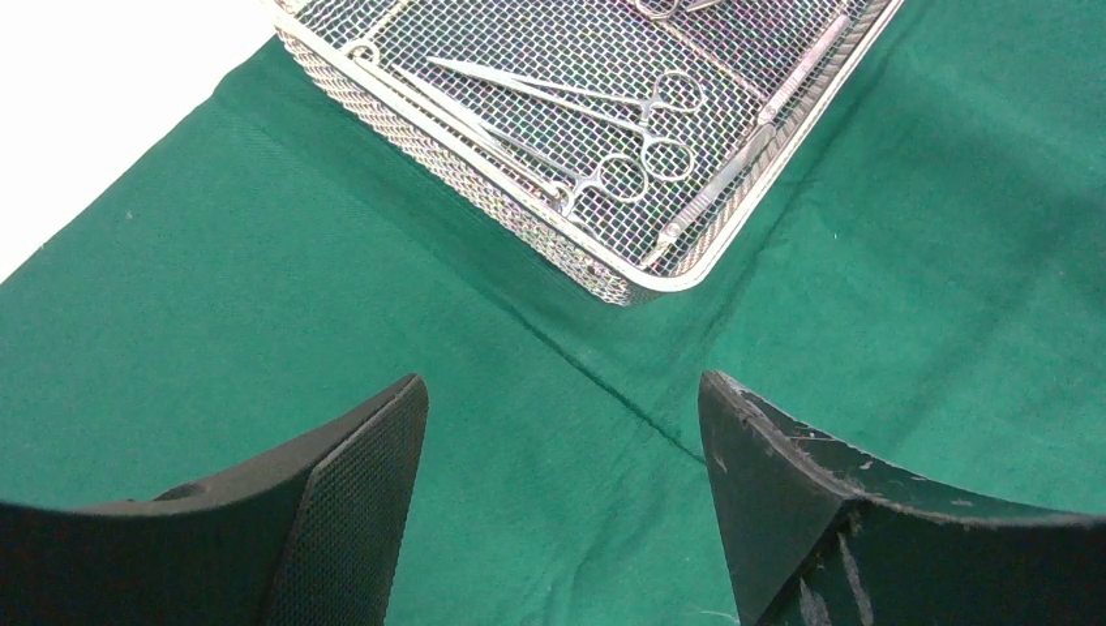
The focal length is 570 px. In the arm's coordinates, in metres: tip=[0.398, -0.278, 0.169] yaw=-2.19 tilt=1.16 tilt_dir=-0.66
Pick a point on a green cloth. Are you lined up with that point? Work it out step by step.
Green cloth: at (278, 273)
Where the gripper would land if lowered vertically: (538, 430)
Error right in the picture ≈ -0.135 m
Error up in the picture ≈ 0.078 m
Picture right, in the arm's axes = (cos(yaw), sin(yaw)) = (cos(-2.19), sin(-2.19)) = (-0.580, -0.814)
Picture up, in the arm's axes = (-sin(yaw), cos(yaw)) = (0.814, -0.580)
Move = error right * picture right + error up * picture up = -0.135 * (-0.580, -0.814) + 0.078 * (0.814, -0.580) = (0.142, 0.065) m
New position = tip + move = (0.398, -0.278) + (0.142, 0.065) = (0.540, -0.213) m
Length of the move = sqrt(0.142^2 + 0.065^2) = 0.156 m
Lined up (within 0.02 m)? 0.156 >= 0.02, so no
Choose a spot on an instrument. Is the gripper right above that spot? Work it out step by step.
Instrument: at (519, 84)
Where the gripper would land if lowered vertically: (538, 430)
Error right in the picture ≈ -0.014 m
Error up in the picture ≈ 0.192 m
Picture right, in the arm's axes = (cos(yaw), sin(yaw)) = (cos(-2.19), sin(-2.19)) = (-0.580, -0.814)
Picture up, in the arm's axes = (-sin(yaw), cos(yaw)) = (0.814, -0.580)
Move = error right * picture right + error up * picture up = -0.014 * (-0.580, -0.814) + 0.192 * (0.814, -0.580) = (0.164, -0.100) m
New position = tip + move = (0.398, -0.278) + (0.164, -0.100) = (0.562, -0.378) m
Length of the move = sqrt(0.164^2 + (-0.100)^2) = 0.192 m
Lined up (within 0.02 m)? 0.192 >= 0.02, so no
